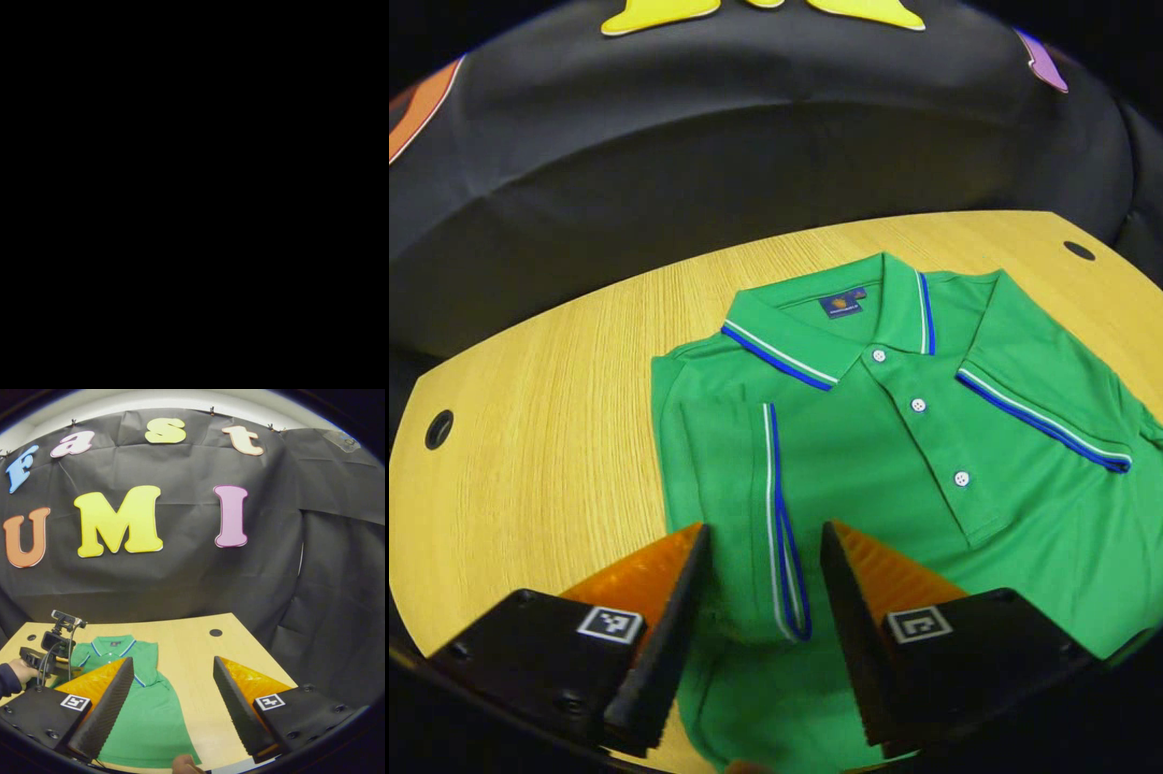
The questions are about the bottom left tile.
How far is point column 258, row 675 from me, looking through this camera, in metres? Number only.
0.101

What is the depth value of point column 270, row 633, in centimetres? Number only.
98.9

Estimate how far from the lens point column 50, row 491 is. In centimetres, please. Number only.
47.1

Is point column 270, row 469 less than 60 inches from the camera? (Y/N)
Y

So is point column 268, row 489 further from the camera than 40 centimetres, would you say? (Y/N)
Y

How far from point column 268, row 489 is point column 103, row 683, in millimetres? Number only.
981

